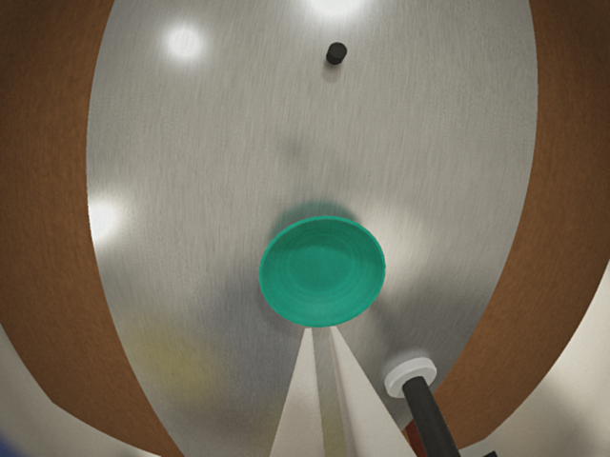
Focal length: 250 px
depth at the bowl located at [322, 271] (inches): 10
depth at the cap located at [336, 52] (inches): 7
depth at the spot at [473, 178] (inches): 9
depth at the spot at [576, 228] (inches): 50
